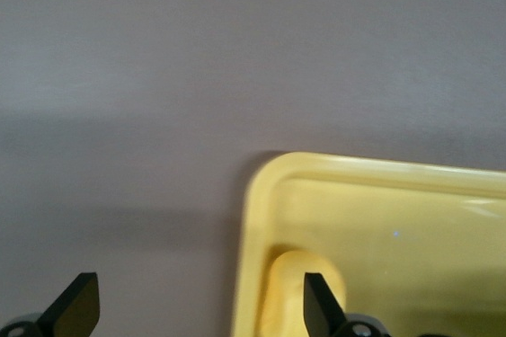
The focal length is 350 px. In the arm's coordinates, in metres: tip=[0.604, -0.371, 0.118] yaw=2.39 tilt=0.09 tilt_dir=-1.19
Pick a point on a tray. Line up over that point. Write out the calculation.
Tray: at (400, 206)
Spot straight below the gripper: (225, 229)
Offset right in the image ≈ 0.143 m
Offset up in the image ≈ 0.020 m
Image right, in the arm's axes = (cos(yaw), sin(yaw)) = (cos(2.39), sin(2.39)) = (-0.731, 0.683)
Image up, in the arm's axes = (-sin(yaw), cos(yaw)) = (-0.683, -0.731)
Move = offset right · image right + offset up · image up = 0.143 · (-0.731, 0.683) + 0.020 · (-0.683, -0.731) = (-0.118, 0.083) m
Goal = tip + move = (0.604, -0.371) + (-0.118, 0.083) = (0.486, -0.288) m
Length of the move = √((-0.118)² + 0.083²) = 0.144 m
Lined up to begin with (within 0.02 m)? 0.144 ≥ 0.02, so no
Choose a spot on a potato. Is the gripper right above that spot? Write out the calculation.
Potato: at (288, 313)
Spot straight below the gripper: (225, 229)
Offset right in the image ≈ 0.050 m
Offset up in the image ≈ -0.055 m
Image right, in the arm's axes = (cos(yaw), sin(yaw)) = (cos(2.39), sin(2.39)) = (-0.731, 0.683)
Image up, in the arm's axes = (-sin(yaw), cos(yaw)) = (-0.683, -0.731)
Move = offset right · image right + offset up · image up = 0.050 · (-0.731, 0.683) + (-0.055) · (-0.683, -0.731) = (0.001, 0.074) m
Goal = tip + move = (0.604, -0.371) + (0.001, 0.074) = (0.605, -0.297) m
Length of the move = √(0.001² + 0.074²) = 0.074 m
Lined up (within 0.02 m)? 0.074 ≥ 0.02, so no
